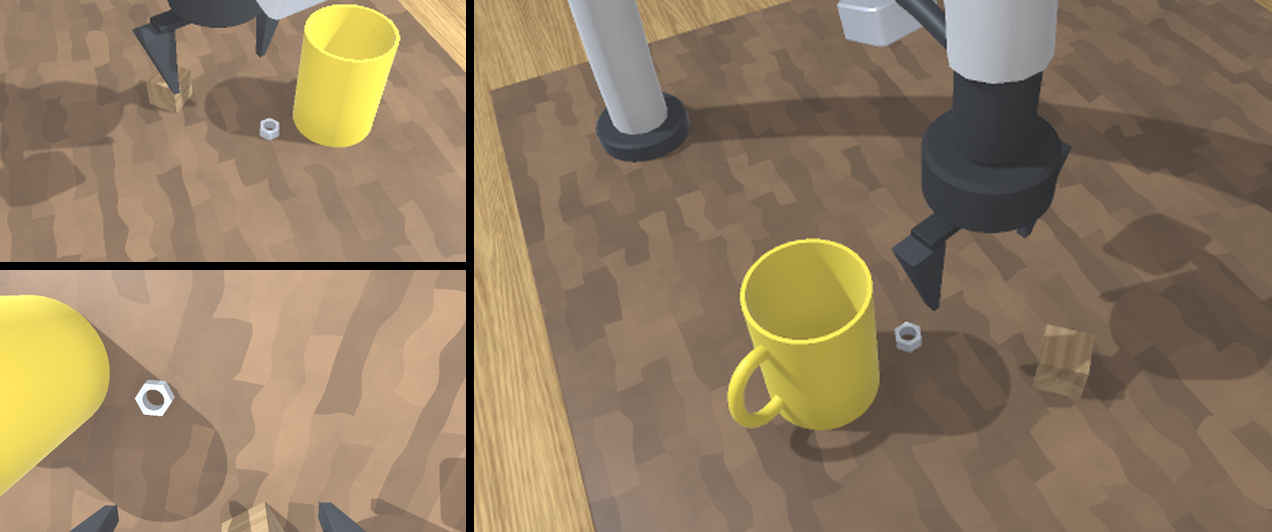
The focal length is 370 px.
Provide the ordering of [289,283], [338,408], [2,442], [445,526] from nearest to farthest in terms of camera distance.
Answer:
[2,442]
[289,283]
[338,408]
[445,526]

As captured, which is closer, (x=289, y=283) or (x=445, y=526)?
(x=289, y=283)

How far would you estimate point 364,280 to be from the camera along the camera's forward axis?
0.682ft

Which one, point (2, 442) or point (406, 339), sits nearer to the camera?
point (2, 442)

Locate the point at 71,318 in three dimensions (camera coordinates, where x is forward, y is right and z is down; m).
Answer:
(0.200, -0.088, -0.045)

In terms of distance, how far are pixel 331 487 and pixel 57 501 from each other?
0.186 metres

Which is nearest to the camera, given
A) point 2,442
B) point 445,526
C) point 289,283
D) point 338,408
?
point 2,442

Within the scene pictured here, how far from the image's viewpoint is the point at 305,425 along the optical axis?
23.4 centimetres

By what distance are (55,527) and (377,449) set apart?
22.6 centimetres

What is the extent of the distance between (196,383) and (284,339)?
0.060m

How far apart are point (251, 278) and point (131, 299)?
70 mm

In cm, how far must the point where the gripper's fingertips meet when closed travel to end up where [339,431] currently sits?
10.9

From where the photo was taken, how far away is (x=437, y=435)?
0.235 meters

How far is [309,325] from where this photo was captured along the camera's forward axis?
0.215 meters

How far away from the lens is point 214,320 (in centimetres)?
21.5

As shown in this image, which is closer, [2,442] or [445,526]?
[2,442]

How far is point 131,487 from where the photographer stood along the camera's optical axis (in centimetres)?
24.8

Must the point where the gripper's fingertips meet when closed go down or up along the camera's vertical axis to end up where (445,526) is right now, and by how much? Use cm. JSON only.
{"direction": "down", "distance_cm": 3.9}

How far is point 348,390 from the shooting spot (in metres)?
0.227

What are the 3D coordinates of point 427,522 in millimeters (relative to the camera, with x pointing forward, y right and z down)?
(254, 133, 83)

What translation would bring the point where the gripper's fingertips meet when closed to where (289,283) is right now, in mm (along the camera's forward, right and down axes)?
(48, 38, -115)

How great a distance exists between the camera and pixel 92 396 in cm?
20.1

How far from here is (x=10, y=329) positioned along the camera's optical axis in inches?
5.79

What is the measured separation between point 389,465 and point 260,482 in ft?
0.280

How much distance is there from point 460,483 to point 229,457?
154 millimetres

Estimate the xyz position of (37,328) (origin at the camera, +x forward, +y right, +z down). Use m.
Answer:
(0.164, -0.087, -0.032)

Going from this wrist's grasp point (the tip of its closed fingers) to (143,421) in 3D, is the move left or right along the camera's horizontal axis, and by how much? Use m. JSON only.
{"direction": "left", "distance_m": 0.050}
